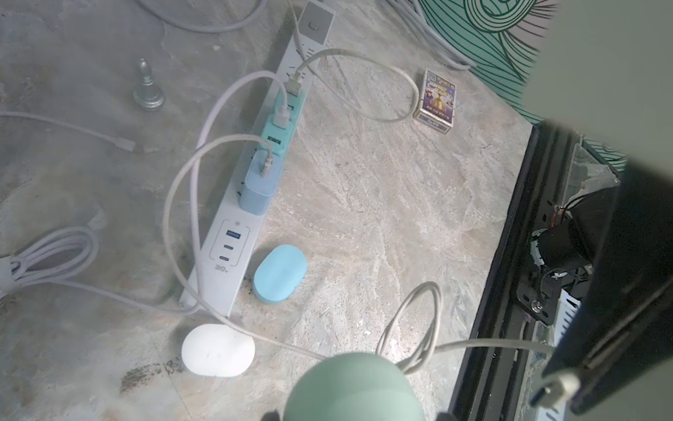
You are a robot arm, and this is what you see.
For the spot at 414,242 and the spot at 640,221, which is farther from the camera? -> The spot at 414,242
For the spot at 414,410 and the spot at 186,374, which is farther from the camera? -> The spot at 186,374
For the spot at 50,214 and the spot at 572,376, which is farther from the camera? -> The spot at 50,214
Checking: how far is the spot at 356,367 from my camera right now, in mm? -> 88 millimetres
